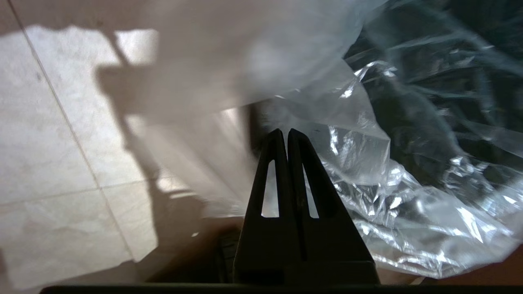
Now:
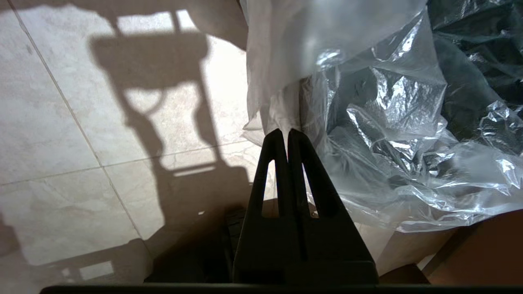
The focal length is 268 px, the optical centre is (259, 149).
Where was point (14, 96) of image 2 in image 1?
[20, 119]
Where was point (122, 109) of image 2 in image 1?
[123, 133]
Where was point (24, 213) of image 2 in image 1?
[15, 235]
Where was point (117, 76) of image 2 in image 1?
[120, 102]
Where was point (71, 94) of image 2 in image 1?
[75, 118]
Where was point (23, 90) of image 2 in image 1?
[28, 114]
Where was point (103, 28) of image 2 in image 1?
[111, 58]
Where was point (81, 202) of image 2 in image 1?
[75, 223]
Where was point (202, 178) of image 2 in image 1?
[198, 200]
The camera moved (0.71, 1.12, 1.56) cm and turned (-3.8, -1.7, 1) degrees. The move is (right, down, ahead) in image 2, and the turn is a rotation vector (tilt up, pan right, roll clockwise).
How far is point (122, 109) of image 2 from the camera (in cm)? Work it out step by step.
Same point in image 1: (123, 133)
Lens distortion: small
Corrected for the turn = (123, 133) rotated by (3.8, 1.7, -1) degrees = (132, 118)
Disparity in x = 132 - 122 = 10 px
Pixels from centre = 132 - 259 = -127 px
Depth = (focal length * move right - pixels from centre * move ahead) / disparity = (268 * 0.71 - (-127) * 1.56) / 10 = (190.28 - (-198.12)) / 10 = 388.4 / 10 = 38.8 cm
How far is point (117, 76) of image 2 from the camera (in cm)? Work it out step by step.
Same point in image 1: (120, 102)
Lens distortion: small
Corrected for the turn = (120, 102) rotated by (3.8, 1.7, -1) degrees = (127, 87)
Disparity in y = 87 - 76 = 11 px
Pixels from centre = 87 - 149 = -62 px
Depth = (focal length * move down - pixels from centre * move ahead) / disparity = (268 * 1.12 - (-62) * 1.56) / 11 = (300.16 - (-96.72)) / 11 = 396.88 / 11 = 36.1 cm
